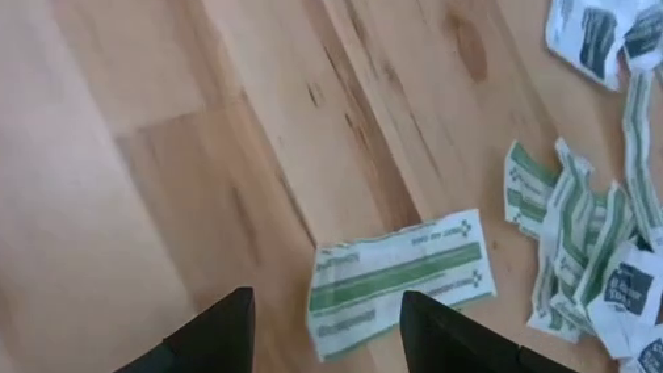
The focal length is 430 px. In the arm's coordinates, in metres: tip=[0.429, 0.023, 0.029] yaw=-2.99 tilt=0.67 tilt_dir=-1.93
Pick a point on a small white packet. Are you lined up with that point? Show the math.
Small white packet: at (622, 309)
Going straight down, the gripper lands at: (304, 316)
Error right in the image ≈ 0.155 m
Error up in the image ≈ 0.005 m
Image right, in the arm's axes = (cos(yaw), sin(yaw)) = (cos(-2.99), sin(-2.99)) = (-0.989, -0.151)
Image up, in the arm's axes = (-sin(yaw), cos(yaw)) = (0.151, -0.989)
Move = error right × image right + error up × image up = 0.155 × (-0.989, -0.151) + 0.005 × (0.151, -0.989) = (-0.153, -0.028) m
Goal = tip + move = (0.429, 0.023) + (-0.153, -0.028) = (0.276, -0.005) m
Length of the move = √((-0.153)² + (-0.028)²) = 0.156 m
Lined up (within 0.02 m)? 0.156 ≥ 0.02, so no
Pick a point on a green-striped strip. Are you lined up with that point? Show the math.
Green-striped strip: at (360, 288)
Going straight down, the gripper lands at: (304, 316)
Error right in the image ≈ 0.021 m
Error up in the image ≈ 0.009 m
Image right, in the arm's axes = (cos(yaw), sin(yaw)) = (cos(-2.99), sin(-2.99)) = (-0.989, -0.151)
Image up, in the arm's axes = (-sin(yaw), cos(yaw)) = (0.151, -0.989)
Move = error right × image right + error up × image up = 0.021 × (-0.989, -0.151) + 0.009 × (0.151, -0.989) = (-0.019, -0.012) m
Goal = tip + move = (0.429, 0.023) + (-0.019, -0.012) = (0.410, 0.011) m
Length of the move = √((-0.019)² + (-0.012)²) = 0.022 m
Lined up (within 0.02 m)? 0.022 ≥ 0.02, so no
